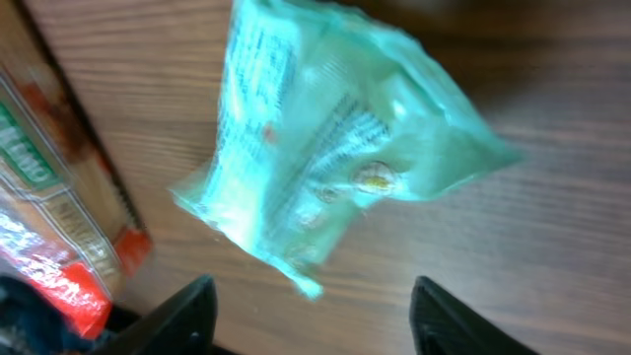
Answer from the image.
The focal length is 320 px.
At what distance from the camera does the spot at pixel (496,219) appear?
(A) 216 mm (B) 119 mm
B
I want to know how far the spot at pixel (330,317) is from the spot at pixel (500,55).
(A) 114 mm (B) 184 mm (C) 297 mm (D) 70 mm
B
The spot at pixel (330,317) — depth?
(A) 213 mm (B) 143 mm
A
